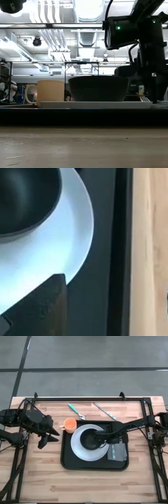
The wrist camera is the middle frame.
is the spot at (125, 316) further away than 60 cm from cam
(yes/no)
No.
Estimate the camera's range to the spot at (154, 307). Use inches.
About 17.1 in.
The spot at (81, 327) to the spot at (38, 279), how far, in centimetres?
The distance is about 7.8 cm.
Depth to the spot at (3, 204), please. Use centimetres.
It's 40.3 cm away.
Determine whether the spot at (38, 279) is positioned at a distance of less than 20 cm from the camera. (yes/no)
No.
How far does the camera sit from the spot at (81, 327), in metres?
Somewhere near 0.387 m.
